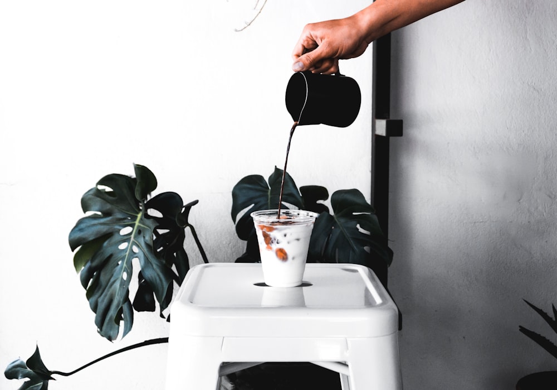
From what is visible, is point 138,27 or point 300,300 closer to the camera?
point 300,300

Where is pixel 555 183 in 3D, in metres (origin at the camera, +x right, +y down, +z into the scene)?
(0.74, -0.03, 1.40)

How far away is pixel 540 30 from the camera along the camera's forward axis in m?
1.36

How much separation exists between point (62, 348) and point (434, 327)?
101 centimetres

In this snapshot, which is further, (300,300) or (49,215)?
(49,215)

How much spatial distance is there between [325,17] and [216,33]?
0.28 metres

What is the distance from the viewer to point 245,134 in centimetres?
136

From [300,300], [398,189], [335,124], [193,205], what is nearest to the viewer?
[300,300]

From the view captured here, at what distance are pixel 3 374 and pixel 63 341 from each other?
0.63 feet

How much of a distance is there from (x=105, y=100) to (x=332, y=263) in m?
0.72

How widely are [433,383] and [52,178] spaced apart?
1165mm

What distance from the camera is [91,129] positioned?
135 cm

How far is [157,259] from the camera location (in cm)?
106

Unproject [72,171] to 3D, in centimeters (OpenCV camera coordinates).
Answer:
(-54, -6, 136)

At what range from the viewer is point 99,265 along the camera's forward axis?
106 cm

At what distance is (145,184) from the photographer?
111 centimetres

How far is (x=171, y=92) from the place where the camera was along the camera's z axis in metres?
1.34

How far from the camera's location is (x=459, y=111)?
137cm

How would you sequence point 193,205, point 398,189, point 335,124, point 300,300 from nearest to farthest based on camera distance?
point 300,300 < point 335,124 < point 193,205 < point 398,189

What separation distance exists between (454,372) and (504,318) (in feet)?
0.67

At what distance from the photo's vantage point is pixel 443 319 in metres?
1.43

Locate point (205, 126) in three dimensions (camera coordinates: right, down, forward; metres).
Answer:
(-0.19, -0.18, 1.35)

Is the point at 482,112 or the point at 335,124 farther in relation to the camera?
the point at 482,112
